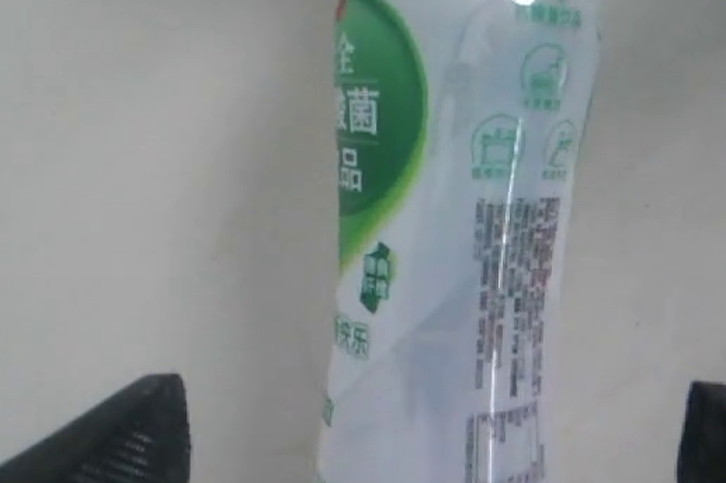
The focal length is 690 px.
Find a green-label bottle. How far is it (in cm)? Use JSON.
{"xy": [451, 263], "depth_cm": 14.8}
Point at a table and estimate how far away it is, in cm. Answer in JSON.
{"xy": [159, 150], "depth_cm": 21.7}
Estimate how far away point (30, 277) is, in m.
0.227
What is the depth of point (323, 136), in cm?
21.1
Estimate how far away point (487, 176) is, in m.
0.144
